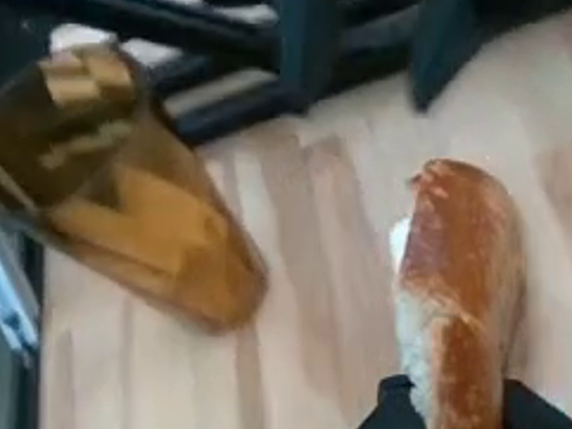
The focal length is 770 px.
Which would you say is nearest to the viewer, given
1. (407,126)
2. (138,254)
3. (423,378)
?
(423,378)

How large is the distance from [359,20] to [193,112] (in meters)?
0.131

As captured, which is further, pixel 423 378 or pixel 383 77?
pixel 383 77

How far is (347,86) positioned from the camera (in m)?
0.528

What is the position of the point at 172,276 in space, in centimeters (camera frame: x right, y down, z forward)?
(-5.6, 3.2, 39.3)

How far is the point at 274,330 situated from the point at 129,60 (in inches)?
6.61

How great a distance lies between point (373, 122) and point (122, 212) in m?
0.210

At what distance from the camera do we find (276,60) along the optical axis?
19.53 inches

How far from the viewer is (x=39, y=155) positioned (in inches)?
15.19

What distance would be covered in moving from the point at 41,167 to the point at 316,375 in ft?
0.576

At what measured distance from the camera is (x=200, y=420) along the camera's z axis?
1.423ft

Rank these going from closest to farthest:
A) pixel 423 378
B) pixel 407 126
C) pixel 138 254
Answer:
pixel 423 378, pixel 138 254, pixel 407 126

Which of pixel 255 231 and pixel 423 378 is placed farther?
pixel 255 231

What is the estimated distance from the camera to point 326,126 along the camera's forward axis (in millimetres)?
526

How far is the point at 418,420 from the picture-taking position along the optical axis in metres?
0.085

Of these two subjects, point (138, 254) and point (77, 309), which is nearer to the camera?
point (138, 254)

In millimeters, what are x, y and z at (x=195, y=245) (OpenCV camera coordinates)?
(-43, 16, 389)

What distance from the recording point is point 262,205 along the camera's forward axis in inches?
20.04

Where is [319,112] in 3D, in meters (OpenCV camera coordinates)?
(0.024, -0.069, 0.536)

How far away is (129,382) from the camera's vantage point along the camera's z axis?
471 millimetres

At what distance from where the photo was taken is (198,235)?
1.270 ft

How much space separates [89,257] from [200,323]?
0.094 metres

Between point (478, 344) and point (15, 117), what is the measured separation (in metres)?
0.340
